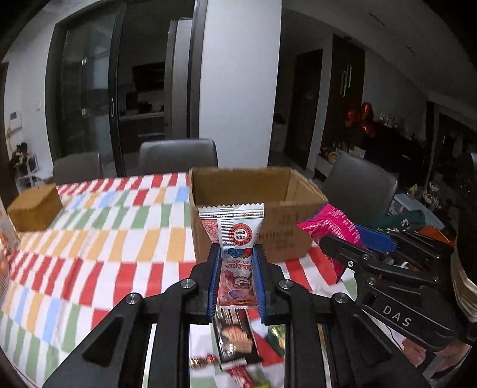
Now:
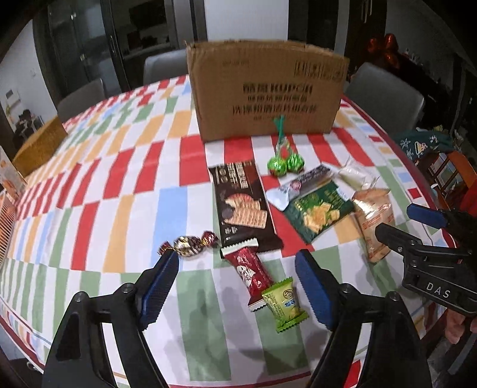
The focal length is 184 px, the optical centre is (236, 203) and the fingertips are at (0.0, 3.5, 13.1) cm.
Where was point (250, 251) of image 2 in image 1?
[241, 368]
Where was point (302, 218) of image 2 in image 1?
[278, 341]
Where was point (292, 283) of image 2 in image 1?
[270, 384]
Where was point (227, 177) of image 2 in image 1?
[222, 314]
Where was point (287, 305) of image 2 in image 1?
out of view
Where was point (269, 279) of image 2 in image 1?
[255, 382]
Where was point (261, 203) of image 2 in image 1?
[247, 333]
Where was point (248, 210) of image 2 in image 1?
[238, 339]
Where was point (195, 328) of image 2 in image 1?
out of view
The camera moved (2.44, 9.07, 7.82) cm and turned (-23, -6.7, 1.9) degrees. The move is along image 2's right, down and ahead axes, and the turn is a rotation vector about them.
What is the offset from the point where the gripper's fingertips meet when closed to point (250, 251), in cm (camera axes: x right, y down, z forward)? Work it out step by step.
In image 1: (241, 368)
Lens distortion: too large to triangulate
Estimated depth ≈ 16.2 cm
Right of the camera ≈ 1.3 cm
Down from the camera ≈ 4.4 cm
Offset = (right, down, depth) − fingertips = (1.3, 4.4, 16.2) − (0.0, 3.5, 13.1) = (1.3, 0.9, 3.1) cm
Would closing now pinch that exact spot? no
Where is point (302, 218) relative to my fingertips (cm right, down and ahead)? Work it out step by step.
In image 1: (278, 341)
Lens distortion: too large to triangulate
Estimated depth ≈ 19.0 cm
Right of the camera ≈ 7.2 cm
Down from the camera ≈ 1.6 cm
Offset = (right, down, depth) − fingertips = (7.2, 1.6, 19.0) − (0.0, 3.5, 13.1) = (7.2, -1.9, 5.9) cm
Would closing now pinch that exact spot? no
